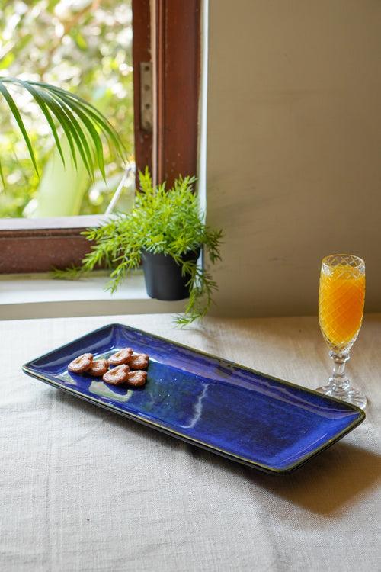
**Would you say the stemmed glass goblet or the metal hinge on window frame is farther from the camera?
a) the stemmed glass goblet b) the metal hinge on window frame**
b) the metal hinge on window frame

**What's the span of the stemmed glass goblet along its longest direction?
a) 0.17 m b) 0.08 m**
a) 0.17 m

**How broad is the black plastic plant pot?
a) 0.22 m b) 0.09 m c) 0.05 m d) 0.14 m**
b) 0.09 m

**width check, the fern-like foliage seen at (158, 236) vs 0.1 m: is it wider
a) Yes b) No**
a) Yes

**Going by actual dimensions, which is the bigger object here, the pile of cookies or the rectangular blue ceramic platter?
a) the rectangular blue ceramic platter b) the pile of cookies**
a) the rectangular blue ceramic platter

